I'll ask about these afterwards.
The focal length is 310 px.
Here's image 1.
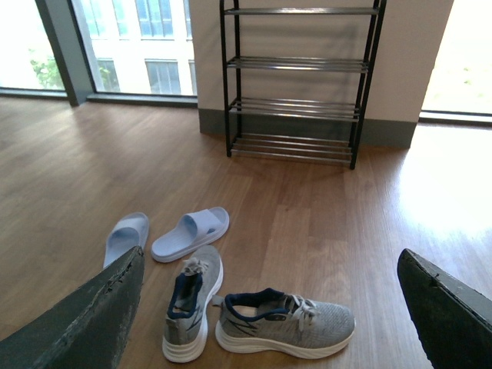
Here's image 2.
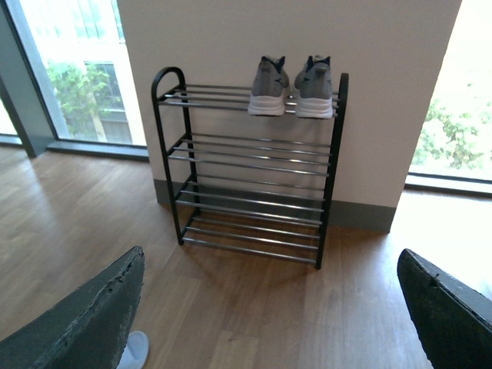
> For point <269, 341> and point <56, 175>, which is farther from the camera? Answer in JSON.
{"value": "point <56, 175>"}
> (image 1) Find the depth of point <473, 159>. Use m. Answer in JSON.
{"value_m": 1.207}
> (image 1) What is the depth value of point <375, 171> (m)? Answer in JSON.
{"value_m": 1.134}
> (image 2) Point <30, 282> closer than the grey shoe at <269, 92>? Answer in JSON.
{"value": false}
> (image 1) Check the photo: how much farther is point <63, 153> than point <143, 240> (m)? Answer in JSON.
{"value_m": 0.446}
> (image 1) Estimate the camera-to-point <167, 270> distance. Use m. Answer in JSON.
{"value_m": 0.751}
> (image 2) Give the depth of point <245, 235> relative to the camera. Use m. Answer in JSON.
{"value_m": 1.084}
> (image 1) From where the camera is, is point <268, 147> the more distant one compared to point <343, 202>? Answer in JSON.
{"value": true}
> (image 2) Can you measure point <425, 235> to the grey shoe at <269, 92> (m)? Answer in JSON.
{"value_m": 0.773}
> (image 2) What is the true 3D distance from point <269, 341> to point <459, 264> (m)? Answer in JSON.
{"value_m": 0.646}
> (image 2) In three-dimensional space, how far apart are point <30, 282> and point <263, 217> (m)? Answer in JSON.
{"value_m": 0.774}
